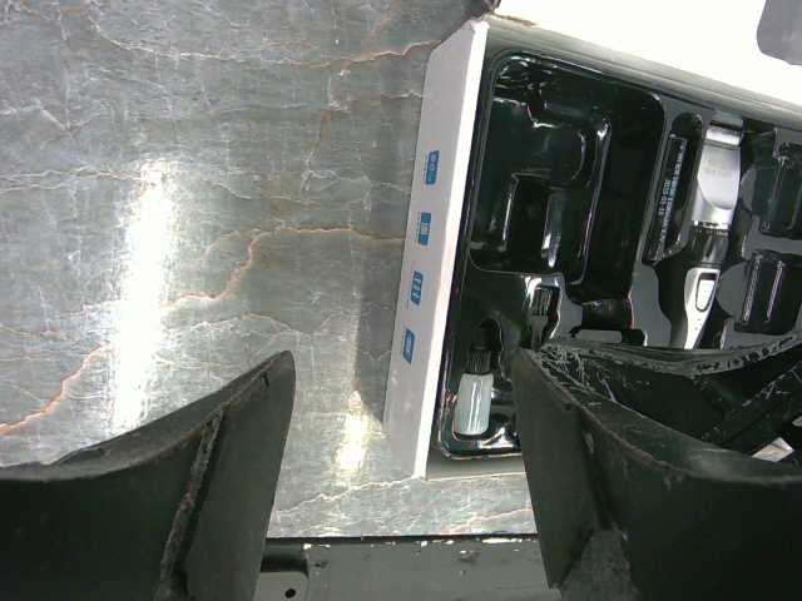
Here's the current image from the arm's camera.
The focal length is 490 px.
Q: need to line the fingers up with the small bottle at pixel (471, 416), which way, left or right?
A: Right.
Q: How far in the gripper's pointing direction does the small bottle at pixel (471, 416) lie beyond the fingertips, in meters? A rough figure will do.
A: Approx. 0.03m.
